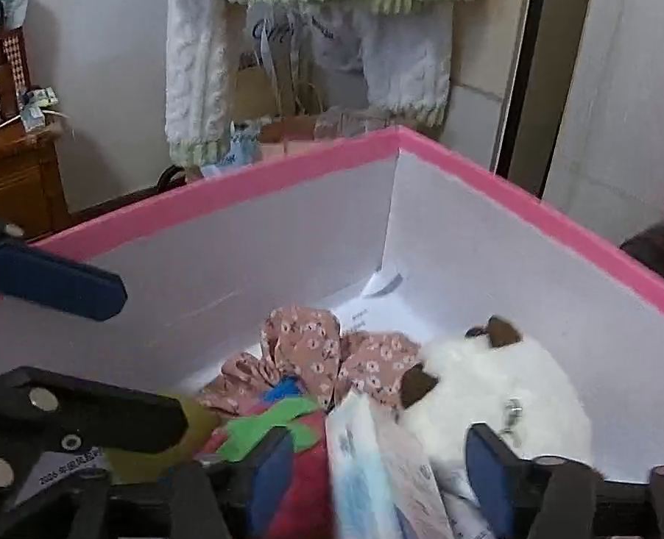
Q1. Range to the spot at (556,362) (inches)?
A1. 9.3

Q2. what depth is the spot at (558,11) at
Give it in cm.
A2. 93.2

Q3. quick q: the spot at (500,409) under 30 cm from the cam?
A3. Yes.

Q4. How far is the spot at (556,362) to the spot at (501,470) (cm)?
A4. 15.2

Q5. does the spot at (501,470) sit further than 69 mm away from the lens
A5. Yes.

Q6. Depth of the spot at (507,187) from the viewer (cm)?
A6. 23.6

